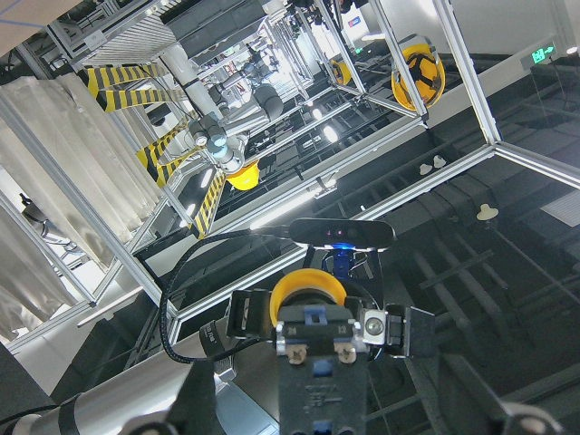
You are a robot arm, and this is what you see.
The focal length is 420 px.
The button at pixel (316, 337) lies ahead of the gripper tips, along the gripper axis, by 0.06 meters.
